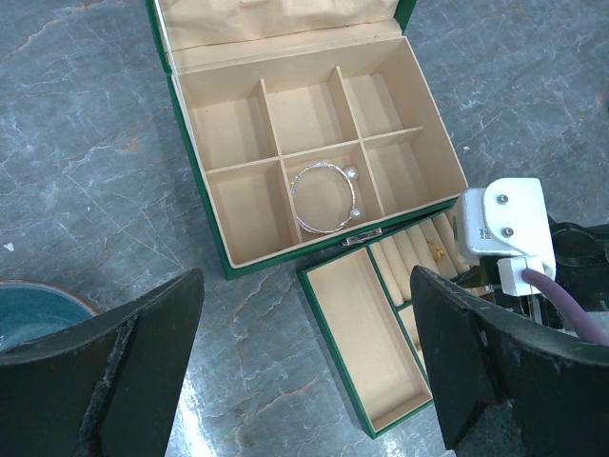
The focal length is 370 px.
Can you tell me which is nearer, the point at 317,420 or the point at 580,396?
the point at 580,396

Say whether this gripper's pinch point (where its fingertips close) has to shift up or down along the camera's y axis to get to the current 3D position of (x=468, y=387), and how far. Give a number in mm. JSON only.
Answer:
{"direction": "down", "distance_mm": 22}

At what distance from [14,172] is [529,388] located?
1.267ft

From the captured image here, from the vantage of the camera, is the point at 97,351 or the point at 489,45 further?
the point at 489,45

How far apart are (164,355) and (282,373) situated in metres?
0.238

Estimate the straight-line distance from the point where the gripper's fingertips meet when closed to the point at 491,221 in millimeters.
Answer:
120

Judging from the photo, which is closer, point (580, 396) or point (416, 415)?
point (580, 396)

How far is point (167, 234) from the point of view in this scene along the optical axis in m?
0.330

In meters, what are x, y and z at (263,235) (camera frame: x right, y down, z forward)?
(-0.043, 0.005, 0.344)

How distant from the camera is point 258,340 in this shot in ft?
1.080

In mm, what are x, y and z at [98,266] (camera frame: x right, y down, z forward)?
(-178, 31, 312)

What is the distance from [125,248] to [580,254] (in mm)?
342

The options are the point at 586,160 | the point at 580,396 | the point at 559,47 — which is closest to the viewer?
the point at 580,396

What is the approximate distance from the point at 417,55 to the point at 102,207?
0.375 metres

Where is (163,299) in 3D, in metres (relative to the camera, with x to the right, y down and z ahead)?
(-0.043, 0.020, 0.109)

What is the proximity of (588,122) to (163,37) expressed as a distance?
51.0 centimetres

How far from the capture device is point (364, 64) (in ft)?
1.256

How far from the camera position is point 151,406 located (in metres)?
0.101

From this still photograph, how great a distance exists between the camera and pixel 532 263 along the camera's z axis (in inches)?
7.70

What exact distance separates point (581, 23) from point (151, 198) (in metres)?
0.607

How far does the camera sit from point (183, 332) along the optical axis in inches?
4.92

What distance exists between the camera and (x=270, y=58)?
0.321m

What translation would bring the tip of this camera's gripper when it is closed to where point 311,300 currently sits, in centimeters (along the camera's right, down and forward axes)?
(0.3, 4.4, 18.4)

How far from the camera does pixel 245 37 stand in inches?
12.51

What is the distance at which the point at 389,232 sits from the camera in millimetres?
368

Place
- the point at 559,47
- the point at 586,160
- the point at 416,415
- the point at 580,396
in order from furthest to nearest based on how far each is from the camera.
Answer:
the point at 559,47, the point at 586,160, the point at 416,415, the point at 580,396

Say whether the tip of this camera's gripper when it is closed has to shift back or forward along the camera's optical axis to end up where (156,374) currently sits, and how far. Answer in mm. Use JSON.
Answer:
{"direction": "back", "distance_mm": 46}
